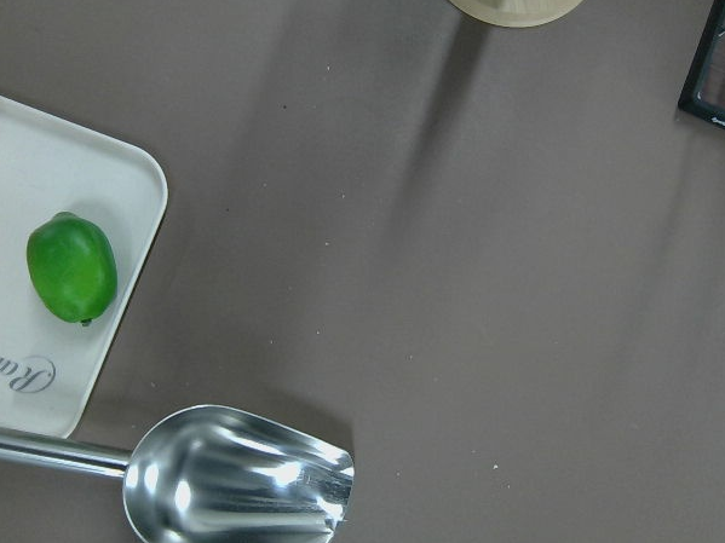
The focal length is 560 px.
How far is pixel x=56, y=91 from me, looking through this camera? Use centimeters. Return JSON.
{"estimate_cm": 39.9}
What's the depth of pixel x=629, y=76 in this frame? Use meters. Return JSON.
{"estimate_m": 0.433}
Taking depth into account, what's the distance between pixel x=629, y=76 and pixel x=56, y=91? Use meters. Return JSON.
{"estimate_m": 0.427}
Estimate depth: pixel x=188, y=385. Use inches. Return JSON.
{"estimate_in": 15.4}
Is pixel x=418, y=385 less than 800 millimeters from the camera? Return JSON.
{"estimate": true}
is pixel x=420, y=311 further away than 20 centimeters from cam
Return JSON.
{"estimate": true}
